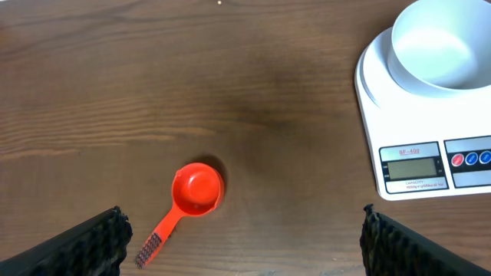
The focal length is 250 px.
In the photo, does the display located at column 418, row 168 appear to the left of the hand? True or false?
False.

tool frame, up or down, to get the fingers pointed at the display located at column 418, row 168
down

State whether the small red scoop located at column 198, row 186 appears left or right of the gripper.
left

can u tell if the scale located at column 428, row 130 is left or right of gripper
right

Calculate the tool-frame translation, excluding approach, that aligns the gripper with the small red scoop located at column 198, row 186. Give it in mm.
left by 64, down by 130

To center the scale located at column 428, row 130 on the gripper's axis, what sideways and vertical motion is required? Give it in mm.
right by 214, down by 48

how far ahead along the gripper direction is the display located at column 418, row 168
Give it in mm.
172

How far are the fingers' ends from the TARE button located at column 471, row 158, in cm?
32

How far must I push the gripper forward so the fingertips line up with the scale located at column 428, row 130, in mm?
196

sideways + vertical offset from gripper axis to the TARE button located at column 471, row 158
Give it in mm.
right by 255, down by 72

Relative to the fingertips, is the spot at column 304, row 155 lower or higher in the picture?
Higher.

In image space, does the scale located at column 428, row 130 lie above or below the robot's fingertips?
Above.

